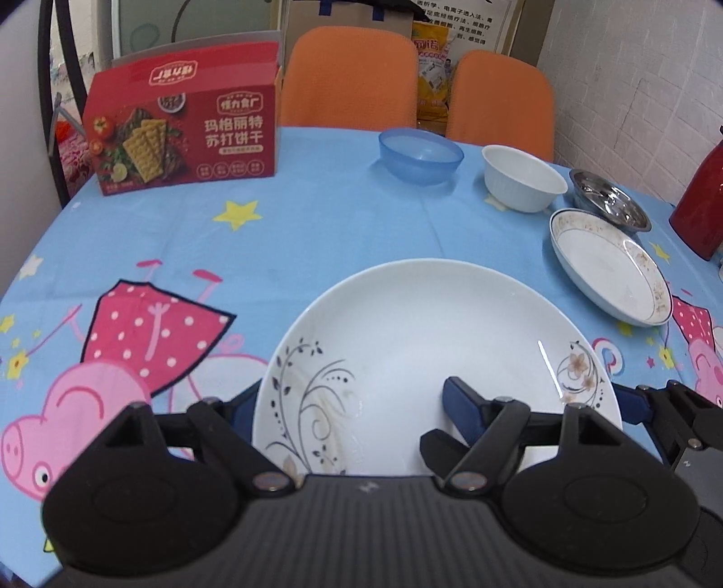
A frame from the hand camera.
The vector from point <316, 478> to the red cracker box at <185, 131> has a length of 35.1cm.
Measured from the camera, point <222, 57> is 24.9cm away.
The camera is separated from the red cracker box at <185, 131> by 27.6cm.
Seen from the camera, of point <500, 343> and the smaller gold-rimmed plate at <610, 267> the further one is the smaller gold-rimmed plate at <610, 267>.
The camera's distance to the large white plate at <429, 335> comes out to 17.2cm.
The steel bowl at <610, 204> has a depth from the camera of 39.4cm.
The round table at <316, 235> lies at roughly 28.6cm from the camera.
